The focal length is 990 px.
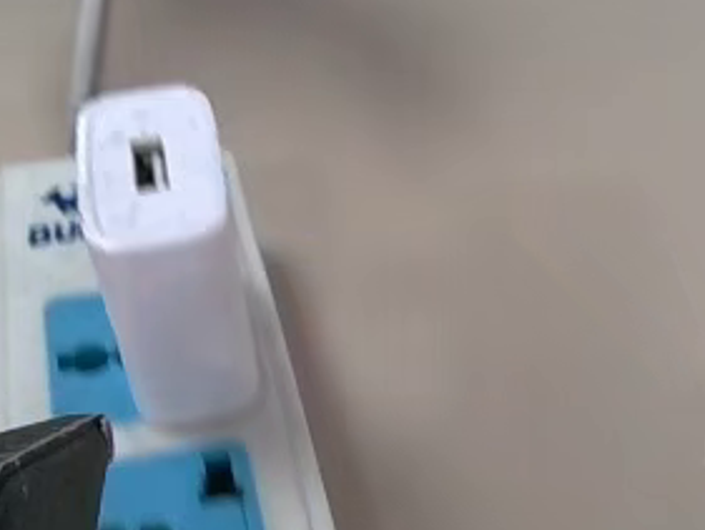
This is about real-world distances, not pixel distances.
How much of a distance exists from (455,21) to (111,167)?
17.3cm

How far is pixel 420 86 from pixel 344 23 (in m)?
0.04

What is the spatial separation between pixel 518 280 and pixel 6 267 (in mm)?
116

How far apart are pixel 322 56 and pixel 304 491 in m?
0.15

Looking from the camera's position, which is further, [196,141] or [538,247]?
[538,247]

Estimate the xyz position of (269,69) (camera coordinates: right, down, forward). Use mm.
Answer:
(-24, -56, 289)

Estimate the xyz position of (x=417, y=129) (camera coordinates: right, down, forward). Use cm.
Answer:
(1.8, -3.7, 27.5)

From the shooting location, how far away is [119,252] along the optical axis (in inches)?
6.19

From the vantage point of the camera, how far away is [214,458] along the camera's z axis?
18.4 centimetres

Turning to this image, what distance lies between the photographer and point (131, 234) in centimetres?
15.8

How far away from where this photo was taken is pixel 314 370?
0.21m

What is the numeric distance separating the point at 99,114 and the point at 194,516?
73 millimetres

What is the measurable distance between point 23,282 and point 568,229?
13.2cm

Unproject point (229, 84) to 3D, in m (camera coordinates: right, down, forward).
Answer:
(-0.035, -0.050, 0.283)

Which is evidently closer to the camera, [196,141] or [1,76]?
[196,141]

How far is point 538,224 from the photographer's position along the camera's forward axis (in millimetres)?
252

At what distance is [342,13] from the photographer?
31.2 centimetres

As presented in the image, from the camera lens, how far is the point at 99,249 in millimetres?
158

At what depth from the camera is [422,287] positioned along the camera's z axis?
9.20 inches

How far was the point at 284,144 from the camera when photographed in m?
0.27
